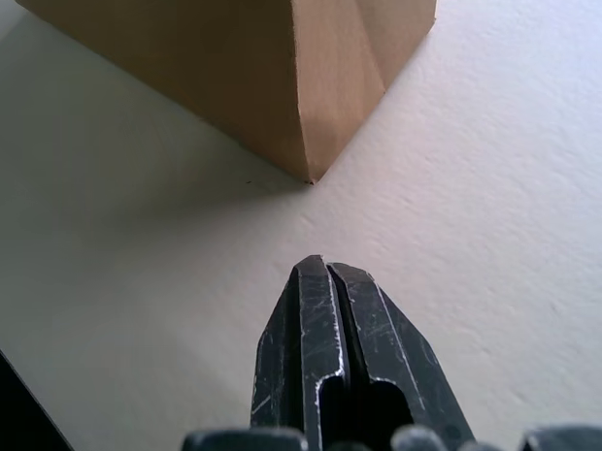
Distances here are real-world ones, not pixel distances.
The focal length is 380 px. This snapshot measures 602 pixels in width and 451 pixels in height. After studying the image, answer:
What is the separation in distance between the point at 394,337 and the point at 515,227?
0.085m

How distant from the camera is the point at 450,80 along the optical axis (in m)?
0.154

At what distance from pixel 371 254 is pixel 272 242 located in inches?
1.40

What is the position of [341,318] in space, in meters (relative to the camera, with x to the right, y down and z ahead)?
(0.007, 0.017, 0.069)

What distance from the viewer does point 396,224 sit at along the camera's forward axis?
0.439 ft

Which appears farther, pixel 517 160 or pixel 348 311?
pixel 517 160

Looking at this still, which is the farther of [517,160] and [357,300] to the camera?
[517,160]

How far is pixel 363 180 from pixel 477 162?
0.041 metres

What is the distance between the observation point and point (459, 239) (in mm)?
128

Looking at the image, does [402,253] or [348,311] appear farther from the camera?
[402,253]

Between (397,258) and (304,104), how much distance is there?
0.059 meters

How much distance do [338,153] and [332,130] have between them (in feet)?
0.047

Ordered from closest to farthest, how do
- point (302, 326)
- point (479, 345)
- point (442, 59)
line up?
point (302, 326)
point (479, 345)
point (442, 59)

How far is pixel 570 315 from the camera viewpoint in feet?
0.374

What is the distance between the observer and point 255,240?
0.463 ft

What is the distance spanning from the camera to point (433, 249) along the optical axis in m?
0.128

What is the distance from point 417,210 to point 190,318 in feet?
0.288

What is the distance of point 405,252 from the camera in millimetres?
129

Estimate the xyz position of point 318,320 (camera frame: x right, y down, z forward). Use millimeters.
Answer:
(3, 17, 67)

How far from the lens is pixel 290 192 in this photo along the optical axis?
146 millimetres

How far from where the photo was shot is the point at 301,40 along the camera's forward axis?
0.093 metres

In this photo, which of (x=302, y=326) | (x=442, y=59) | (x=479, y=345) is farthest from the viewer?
(x=442, y=59)

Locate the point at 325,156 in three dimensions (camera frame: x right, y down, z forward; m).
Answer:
(0.009, -0.025, 0.139)
